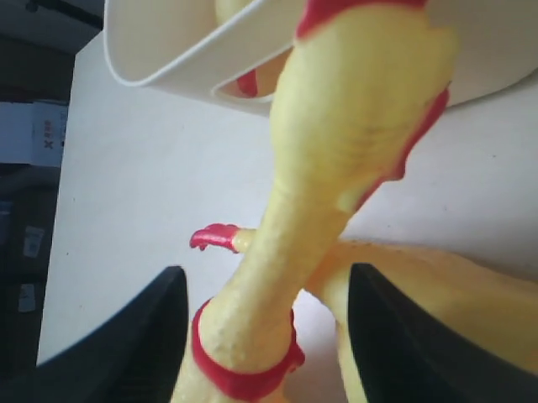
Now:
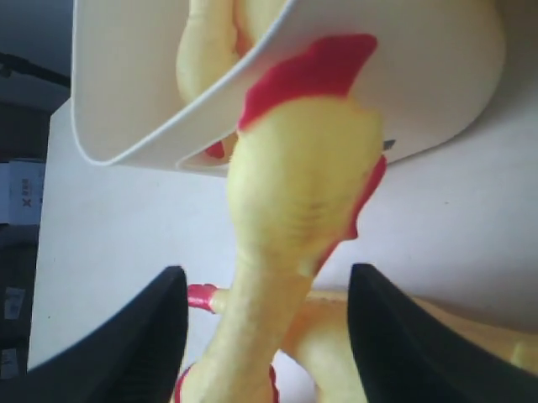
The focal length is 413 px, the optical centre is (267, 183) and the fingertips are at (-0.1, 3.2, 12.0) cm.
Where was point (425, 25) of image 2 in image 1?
out of view
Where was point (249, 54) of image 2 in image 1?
out of view
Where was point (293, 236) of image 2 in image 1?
[340, 164]
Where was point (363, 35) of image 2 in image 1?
out of view
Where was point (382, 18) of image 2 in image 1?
out of view
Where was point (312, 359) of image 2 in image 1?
[337, 298]
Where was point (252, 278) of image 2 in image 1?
[287, 209]
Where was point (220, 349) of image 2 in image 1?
[245, 281]
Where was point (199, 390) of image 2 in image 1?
[219, 321]
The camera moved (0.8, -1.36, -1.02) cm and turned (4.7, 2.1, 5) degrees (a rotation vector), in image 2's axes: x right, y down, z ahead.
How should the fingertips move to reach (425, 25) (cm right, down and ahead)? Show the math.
Match in image 1: out of view, so can't triangulate
Estimated depth ~ 14.9 cm
Right of the camera = (x - centre x) * depth / focal length = (425 - 267) * 14.9 / 413 = 5.7 cm
Down from the camera = (y - centre y) * depth / focal length = (25 - 183) * 14.9 / 413 = -5.7 cm
From the fingertips = (right, down, depth) - fingertips = (5.7, -5.7, 14.9) - (-0.1, 3.2, 12.0) = (5.8, -8.9, 2.9) cm
If I closed now, would that point be between the fingertips? no
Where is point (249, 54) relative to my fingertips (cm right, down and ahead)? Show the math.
Match in image 1: out of view, so can't triangulate
Estimated depth ~ 11.6 cm
Right of the camera = (x - centre x) * depth / focal length = (249 - 267) * 11.6 / 413 = -0.5 cm
Down from the camera = (y - centre y) * depth / focal length = (54 - 183) * 11.6 / 413 = -3.6 cm
From the fingertips = (right, down, depth) - fingertips = (-0.5, -3.6, 11.6) - (-0.1, 3.2, 12.0) = (-0.4, -6.8, -0.4) cm
If I closed now, would that point be between the fingertips? no
